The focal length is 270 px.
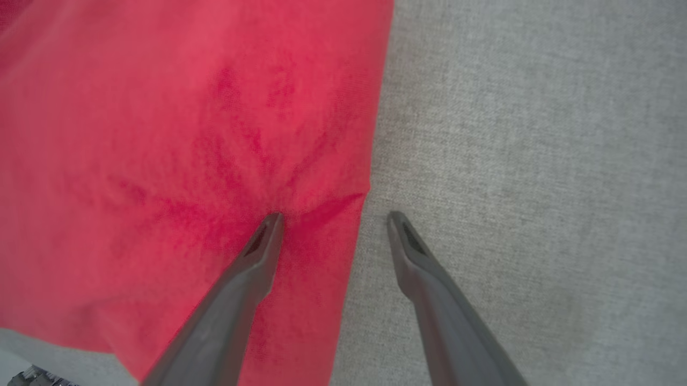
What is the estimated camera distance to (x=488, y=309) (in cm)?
10.4

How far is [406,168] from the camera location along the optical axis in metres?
0.104

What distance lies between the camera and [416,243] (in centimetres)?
9.2

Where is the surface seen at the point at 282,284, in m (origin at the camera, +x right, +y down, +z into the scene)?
(-0.027, 0.031, 0.114)

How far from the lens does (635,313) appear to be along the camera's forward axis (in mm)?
98

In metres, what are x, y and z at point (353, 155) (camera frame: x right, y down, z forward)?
(0.004, -0.023, 0.107)

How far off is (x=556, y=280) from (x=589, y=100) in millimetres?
71

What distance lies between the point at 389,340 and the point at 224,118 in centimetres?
11.4

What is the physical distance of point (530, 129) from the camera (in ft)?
0.325

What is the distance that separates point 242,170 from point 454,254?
0.093m

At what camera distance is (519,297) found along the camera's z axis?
0.102 meters

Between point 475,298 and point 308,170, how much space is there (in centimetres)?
8.5

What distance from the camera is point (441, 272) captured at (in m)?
0.078
